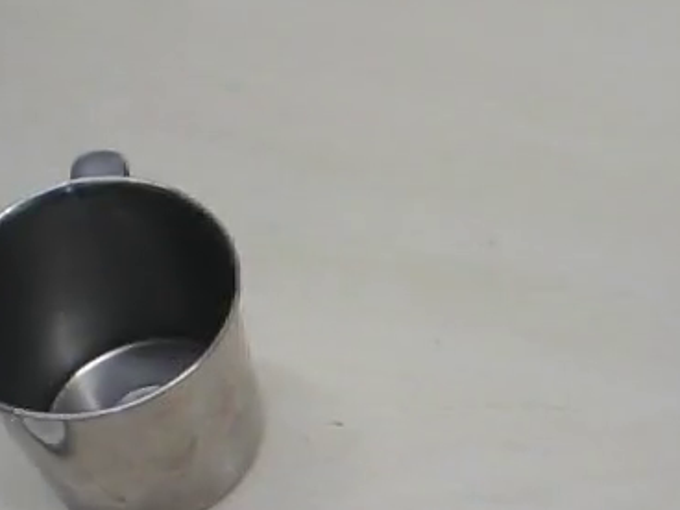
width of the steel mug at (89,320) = 4.5 inches.
